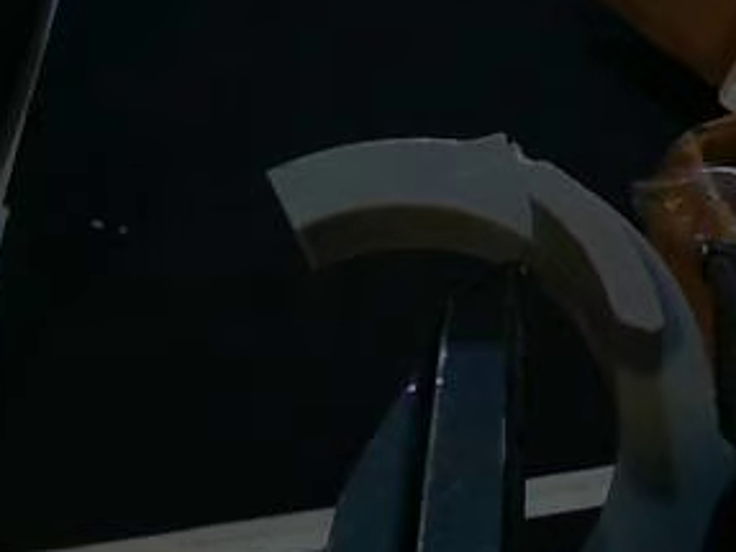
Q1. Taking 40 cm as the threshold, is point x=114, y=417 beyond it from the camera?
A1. Yes

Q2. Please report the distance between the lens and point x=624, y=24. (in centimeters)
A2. Approximately 126.6 cm.

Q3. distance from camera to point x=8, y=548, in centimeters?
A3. The camera is 94.3 cm from point x=8, y=548.

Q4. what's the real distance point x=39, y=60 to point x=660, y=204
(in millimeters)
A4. My estimate is 909 mm.

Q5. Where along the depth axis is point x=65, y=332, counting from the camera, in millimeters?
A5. Looks like 1073 mm.

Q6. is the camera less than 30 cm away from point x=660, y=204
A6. No

